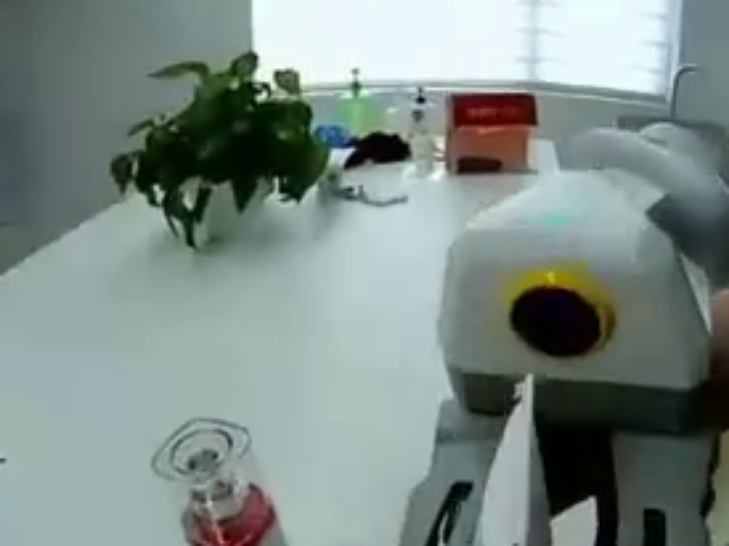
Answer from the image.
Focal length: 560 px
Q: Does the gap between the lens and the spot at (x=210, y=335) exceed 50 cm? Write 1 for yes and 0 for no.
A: 1
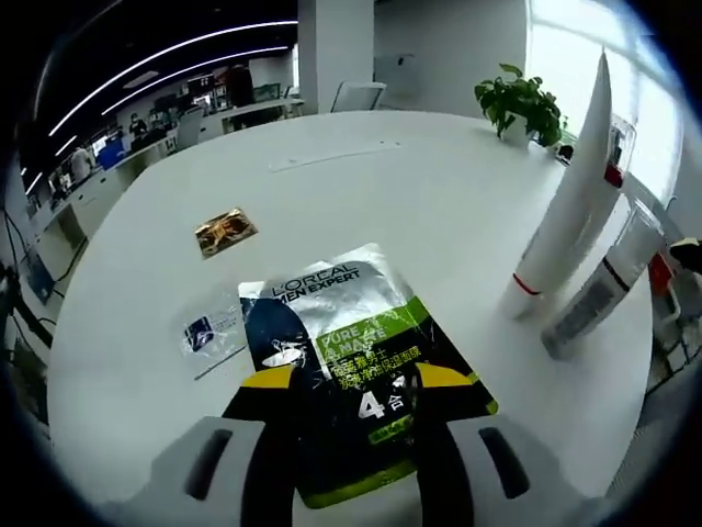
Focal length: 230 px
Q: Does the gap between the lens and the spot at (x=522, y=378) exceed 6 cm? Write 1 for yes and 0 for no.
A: 1
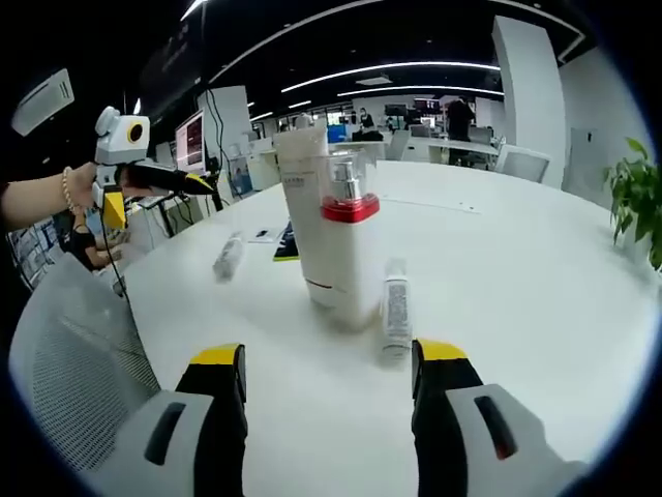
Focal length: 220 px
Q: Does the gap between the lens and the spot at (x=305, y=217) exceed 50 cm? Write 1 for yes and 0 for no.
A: 0
